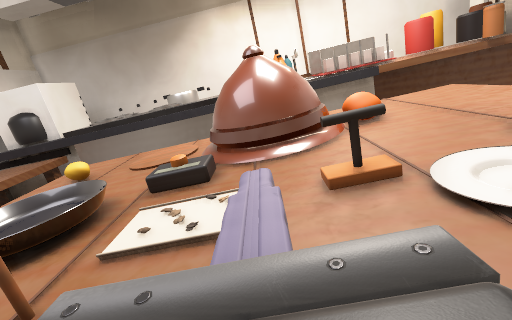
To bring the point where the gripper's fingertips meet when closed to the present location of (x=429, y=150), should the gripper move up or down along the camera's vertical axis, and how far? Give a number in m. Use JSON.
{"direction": "up", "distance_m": 0.036}

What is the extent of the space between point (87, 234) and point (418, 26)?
2231 mm

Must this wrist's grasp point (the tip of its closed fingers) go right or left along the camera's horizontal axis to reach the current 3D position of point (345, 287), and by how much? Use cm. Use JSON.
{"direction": "right", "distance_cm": 1.8}

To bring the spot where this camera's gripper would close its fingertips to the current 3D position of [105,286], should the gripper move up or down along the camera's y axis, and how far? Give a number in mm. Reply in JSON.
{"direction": "down", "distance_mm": 19}

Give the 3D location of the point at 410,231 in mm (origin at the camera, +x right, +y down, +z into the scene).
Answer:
(41, 19, 69)

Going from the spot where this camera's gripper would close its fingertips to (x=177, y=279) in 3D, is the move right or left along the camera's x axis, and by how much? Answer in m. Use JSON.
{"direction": "left", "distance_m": 0.024}

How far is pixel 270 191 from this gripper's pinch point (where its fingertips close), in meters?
0.046

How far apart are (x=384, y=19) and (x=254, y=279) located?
3111 mm

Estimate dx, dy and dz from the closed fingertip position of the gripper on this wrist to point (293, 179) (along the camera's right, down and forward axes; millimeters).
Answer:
(72, 20, 327)

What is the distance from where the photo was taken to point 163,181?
0.603 m

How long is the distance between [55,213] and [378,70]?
187.7cm

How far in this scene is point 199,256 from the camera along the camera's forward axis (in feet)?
1.112

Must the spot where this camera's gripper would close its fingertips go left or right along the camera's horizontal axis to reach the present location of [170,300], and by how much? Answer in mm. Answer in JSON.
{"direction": "left", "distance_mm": 23}

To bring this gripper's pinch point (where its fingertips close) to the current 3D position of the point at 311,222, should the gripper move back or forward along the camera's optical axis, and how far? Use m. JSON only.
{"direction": "forward", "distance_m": 0.171}

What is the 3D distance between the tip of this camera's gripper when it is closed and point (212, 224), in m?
0.236

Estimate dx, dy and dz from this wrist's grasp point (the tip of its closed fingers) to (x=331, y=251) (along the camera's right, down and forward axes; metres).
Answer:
(0.018, 0.006, -0.116)

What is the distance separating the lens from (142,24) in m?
2.603

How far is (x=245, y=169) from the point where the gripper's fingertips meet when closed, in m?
0.454

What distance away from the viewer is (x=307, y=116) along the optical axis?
707mm

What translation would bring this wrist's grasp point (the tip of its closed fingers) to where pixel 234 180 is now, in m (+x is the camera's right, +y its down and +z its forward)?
(-0.050, 0.028, 0.397)
